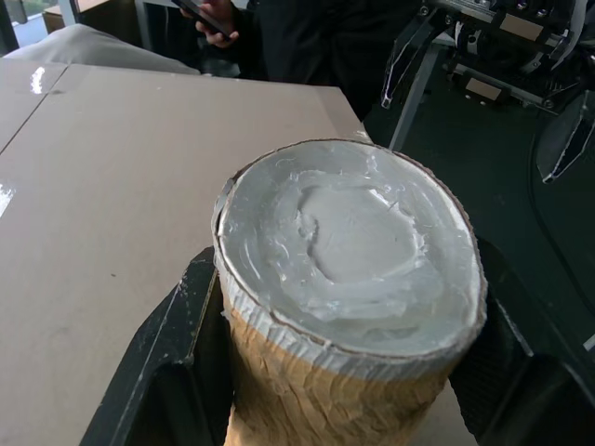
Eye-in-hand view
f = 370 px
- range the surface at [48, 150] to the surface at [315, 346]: 38.9cm
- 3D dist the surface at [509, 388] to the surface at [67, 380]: 21.8cm
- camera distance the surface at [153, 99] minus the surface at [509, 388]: 39.6cm
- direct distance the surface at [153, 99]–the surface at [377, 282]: 46.7cm
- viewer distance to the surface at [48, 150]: 34.9cm
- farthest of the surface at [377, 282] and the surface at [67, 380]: the surface at [67, 380]
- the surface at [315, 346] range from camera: 5.4cm
